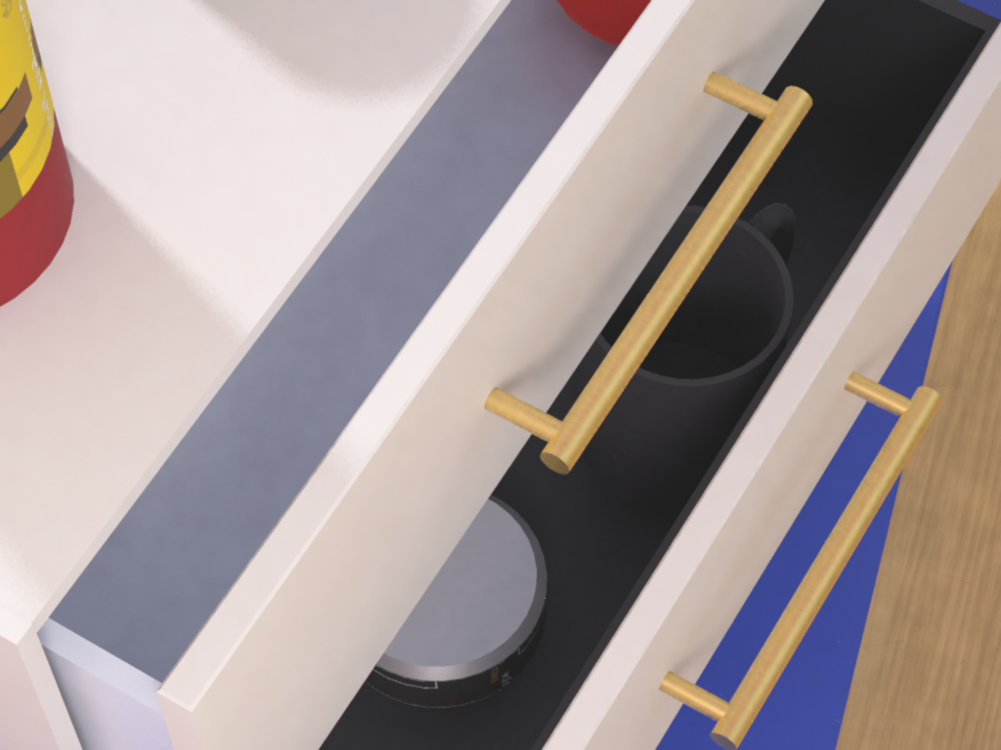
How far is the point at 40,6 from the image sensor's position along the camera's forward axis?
83.0 centimetres

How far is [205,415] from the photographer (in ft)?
3.012

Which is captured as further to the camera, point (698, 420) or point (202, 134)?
point (698, 420)

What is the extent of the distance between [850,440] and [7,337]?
579 mm

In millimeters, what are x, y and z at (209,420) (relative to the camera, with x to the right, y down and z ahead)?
(-102, 16, 917)

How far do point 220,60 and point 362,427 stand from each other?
5.33 inches

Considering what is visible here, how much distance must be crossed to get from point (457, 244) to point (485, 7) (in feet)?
0.469

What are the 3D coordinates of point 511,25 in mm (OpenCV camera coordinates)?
(4, -134, 1002)

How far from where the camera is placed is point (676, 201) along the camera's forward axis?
3.107 feet

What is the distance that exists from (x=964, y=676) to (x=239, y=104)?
1322 mm

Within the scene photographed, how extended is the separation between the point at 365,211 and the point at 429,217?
24 mm

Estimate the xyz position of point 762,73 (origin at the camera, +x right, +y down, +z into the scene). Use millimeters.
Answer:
(98, -113, 974)

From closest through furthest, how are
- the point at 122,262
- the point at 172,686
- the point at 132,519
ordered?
the point at 172,686 → the point at 122,262 → the point at 132,519

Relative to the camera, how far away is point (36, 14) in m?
0.828

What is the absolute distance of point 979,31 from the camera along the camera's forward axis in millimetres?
1050

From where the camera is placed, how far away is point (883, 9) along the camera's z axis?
107.2 centimetres

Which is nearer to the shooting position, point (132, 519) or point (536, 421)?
point (536, 421)

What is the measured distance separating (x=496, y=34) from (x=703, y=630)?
241 millimetres

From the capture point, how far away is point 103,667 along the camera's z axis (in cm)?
75.5

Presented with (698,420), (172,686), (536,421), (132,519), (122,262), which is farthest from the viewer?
(698,420)

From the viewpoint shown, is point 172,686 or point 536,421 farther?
point 536,421

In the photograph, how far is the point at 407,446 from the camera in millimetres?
787

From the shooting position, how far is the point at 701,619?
964 millimetres
